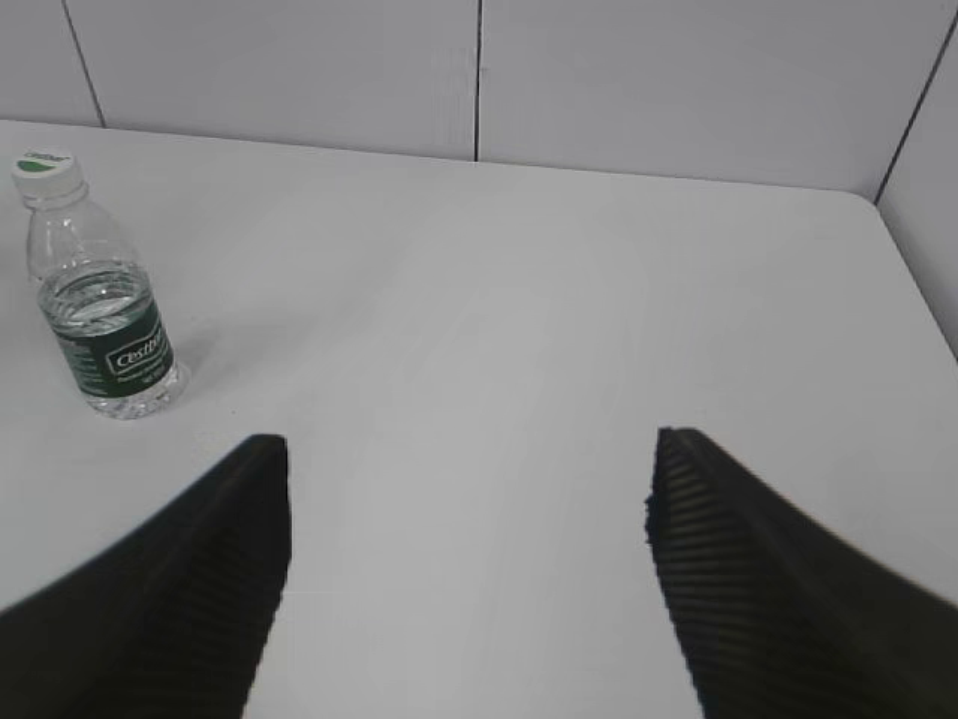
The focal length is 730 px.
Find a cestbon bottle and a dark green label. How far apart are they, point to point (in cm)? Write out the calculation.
Cestbon bottle: at (104, 292), depth ≈ 42.2 cm
Dark green label: at (124, 358), depth ≈ 44.5 cm
Difference across the image ≈ 3.8 cm
Depth difference = 44.5 - 42.2 = 2.3 cm
Distance = √(difference across the image² + depth difference²) = √(3.8² + 2.3²) = 4.4 cm
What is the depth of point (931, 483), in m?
0.47
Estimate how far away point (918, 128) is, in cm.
66.8
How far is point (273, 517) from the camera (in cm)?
10.9
